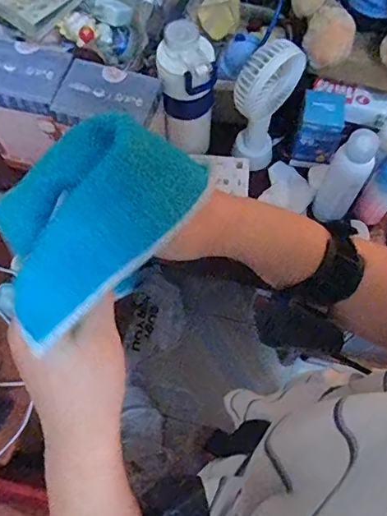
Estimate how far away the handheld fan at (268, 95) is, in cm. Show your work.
Edge pixels: (283, 39), (239, 157)
Physical size ≈ 16.9 cm
Apparent size = √((283 − 239)² + (157 − 39)²) = 126 px
Focal length ≈ 490 px
Depth = focal length × physical size / apparent size = 490 × 16.9 / 126 = 65.7 cm
